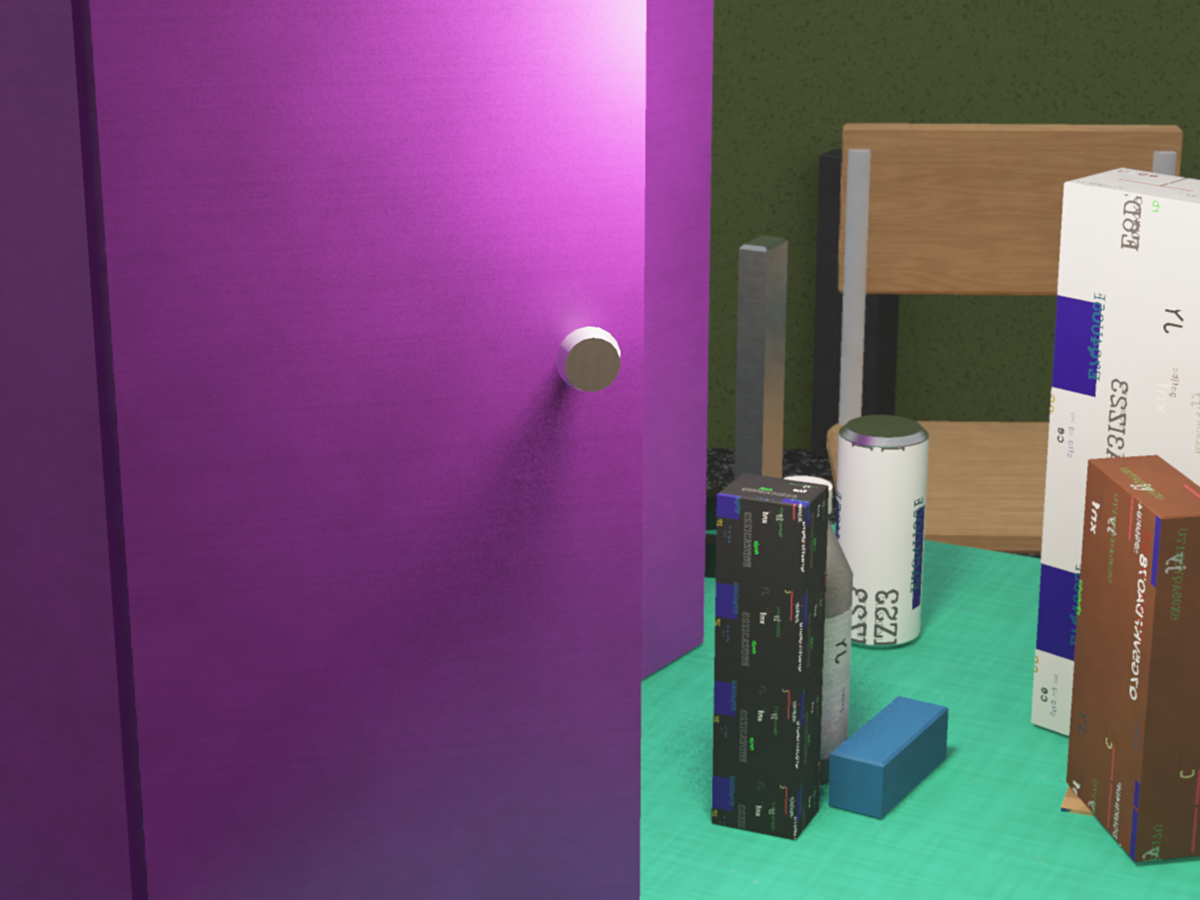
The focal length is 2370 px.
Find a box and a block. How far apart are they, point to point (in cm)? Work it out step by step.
Box: at (769, 654), depth ≈ 116.4 cm
Block: at (888, 757), depth ≈ 120.7 cm
Offset in the image plane ≈ 8.5 cm
Depth offset = 120.7 - 116.4 = 4.3 cm
Total distance = sqrt(offset in the image plane^2 + depth offset^2) = sqrt(8.5^2 + 4.3^2) = 9.5 cm
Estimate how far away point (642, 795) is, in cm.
123.7
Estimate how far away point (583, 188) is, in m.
0.999
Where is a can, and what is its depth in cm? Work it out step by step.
Position in the image: (883, 525)
Edge pixels: (876, 649), (884, 415)
Size in the image = sqrt((884 - 876)^2 + (649 - 415)^2) = 234 px
Physical size ≈ 14.0 cm
Distance = focal length * physical size / size in the image = 2370 * 14.0 / 234 = 141.8 cm
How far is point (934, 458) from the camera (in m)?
2.936
